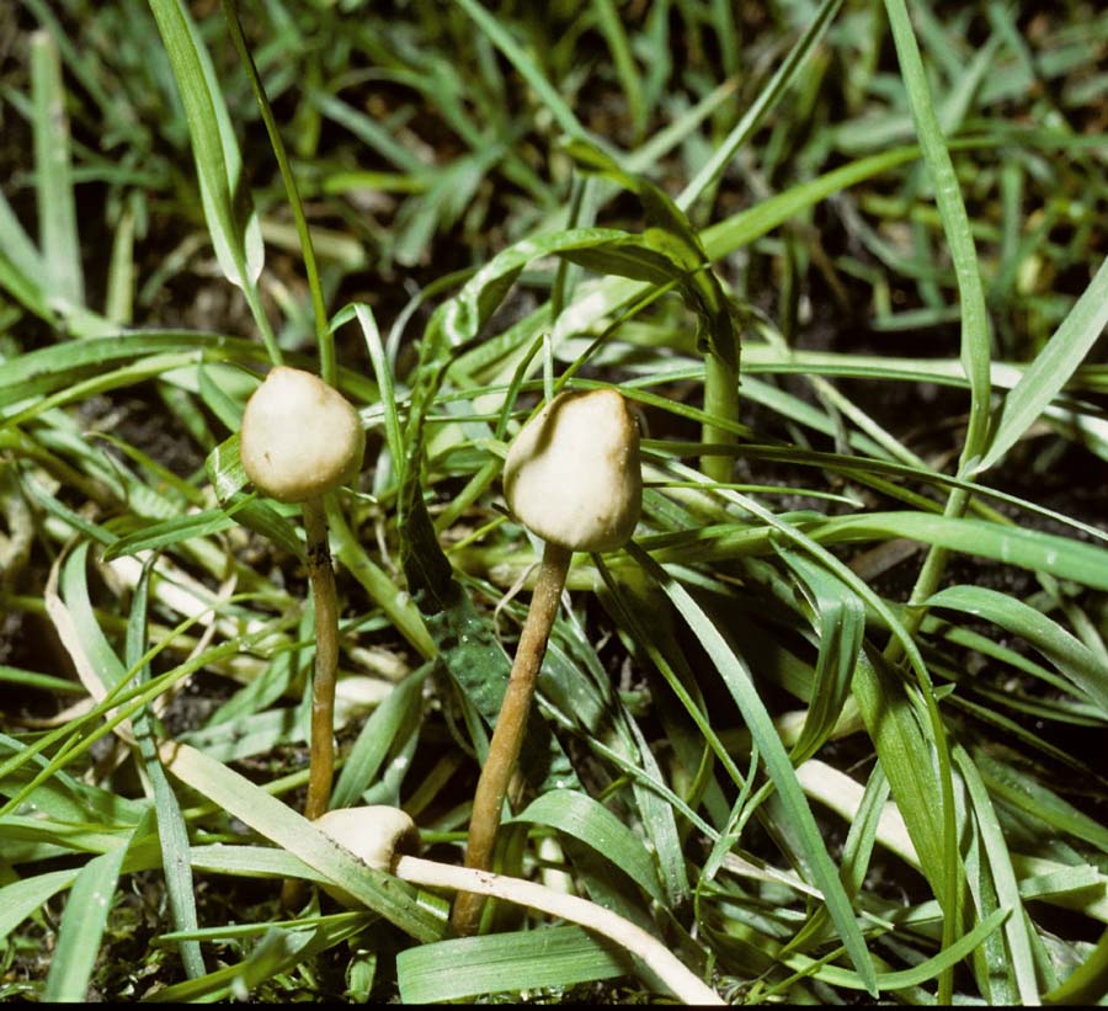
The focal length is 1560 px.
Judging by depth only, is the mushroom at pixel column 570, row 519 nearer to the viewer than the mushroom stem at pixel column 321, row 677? Yep.
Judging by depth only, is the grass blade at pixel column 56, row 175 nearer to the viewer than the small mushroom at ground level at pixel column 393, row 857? Nope.
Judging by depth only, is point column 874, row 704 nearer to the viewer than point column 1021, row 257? Yep.
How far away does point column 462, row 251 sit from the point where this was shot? About 337mm.
